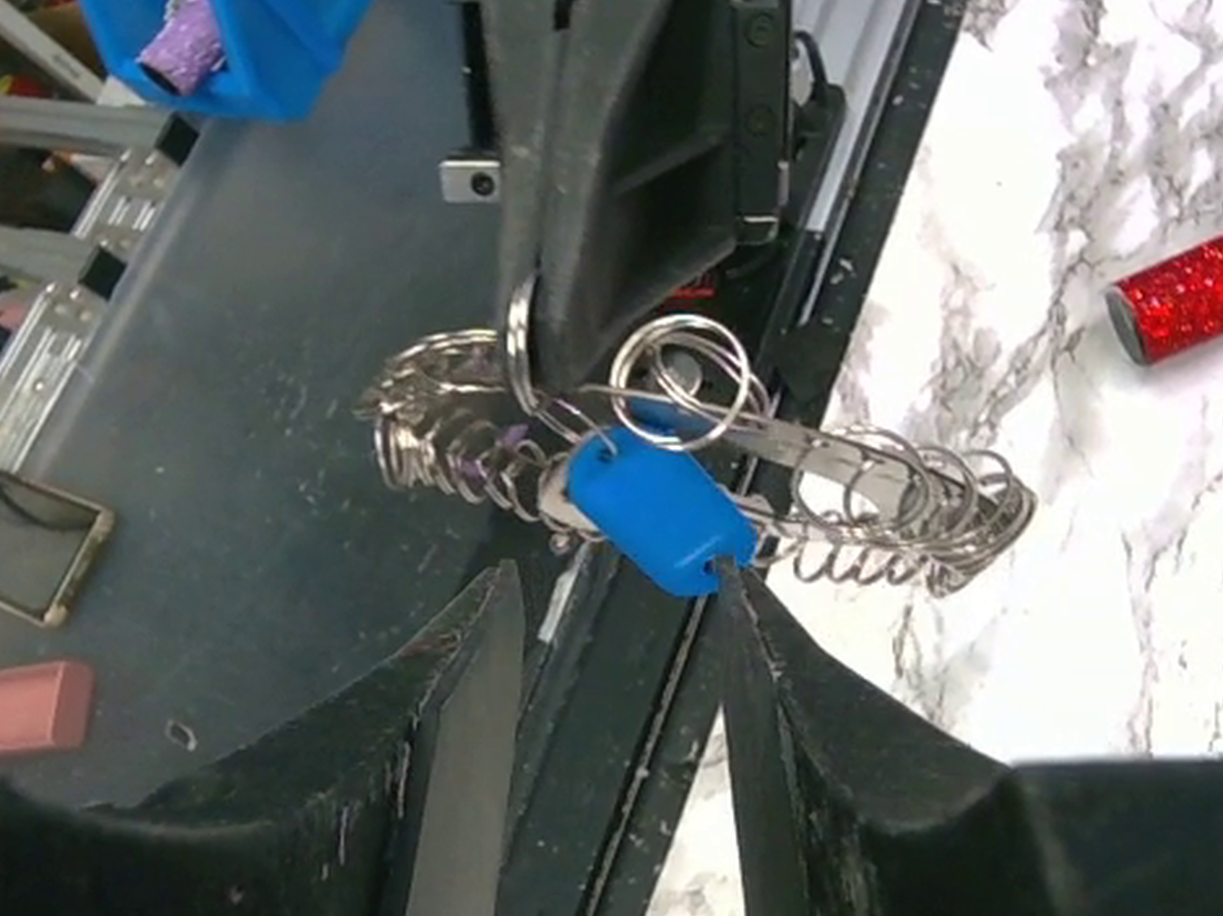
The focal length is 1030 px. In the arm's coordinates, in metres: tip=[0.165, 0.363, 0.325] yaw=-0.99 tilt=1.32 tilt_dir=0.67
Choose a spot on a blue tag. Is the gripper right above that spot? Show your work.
Blue tag: pixel (657, 503)
Where the gripper would land: (899, 804)
Error right in the image ≈ 0.002 m
Error up in the image ≈ 0.018 m
Image right, in the arm's axes = (cos(yaw), sin(yaw)) = (cos(-0.99), sin(-0.99)) = (0.549, -0.836)
Image up, in the arm's axes = (-sin(yaw), cos(yaw)) = (0.836, 0.549)
Move = error right * image right + error up * image up = 0.002 * (0.549, -0.836) + 0.018 * (0.836, 0.549) = (0.016, 0.008) m
Goal = tip + move = (0.165, 0.363) + (0.016, 0.008) = (0.181, 0.371) m
Length of the move = sqrt(0.016^2 + 0.008^2) = 0.018 m
Lined up (within 0.02 m)? 0.018 < 0.02, so yes
